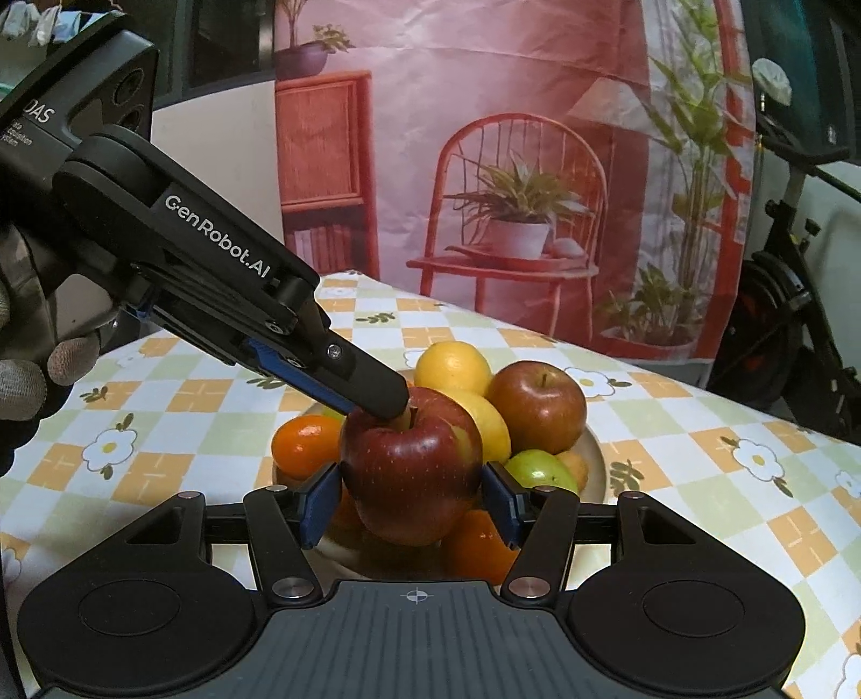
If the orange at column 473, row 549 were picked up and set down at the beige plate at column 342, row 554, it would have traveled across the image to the left.
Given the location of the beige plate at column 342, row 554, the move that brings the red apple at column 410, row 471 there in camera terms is 3.3 centimeters to the left, 5.7 centimeters down and 5.9 centimeters forward.
